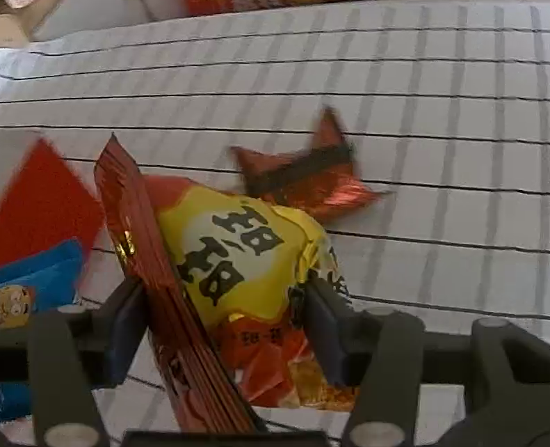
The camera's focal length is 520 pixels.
Measured from the camera, the point at (x=527, y=111) is 37 cm away.
Between the point at (x=427, y=239) and the red-and-yellow packet at (x=238, y=257), the one that comes first in depth is the red-and-yellow packet at (x=238, y=257).
Measured from the camera, the point at (x=322, y=212) is 35 cm away.
The distance from the camera to the point at (x=536, y=198) is 33 cm.
The distance between the lens and the point at (x=60, y=53) is 66 cm.
Of the point at (x=185, y=44) and the point at (x=150, y=190), the one in front from the camera's view is the point at (x=150, y=190).
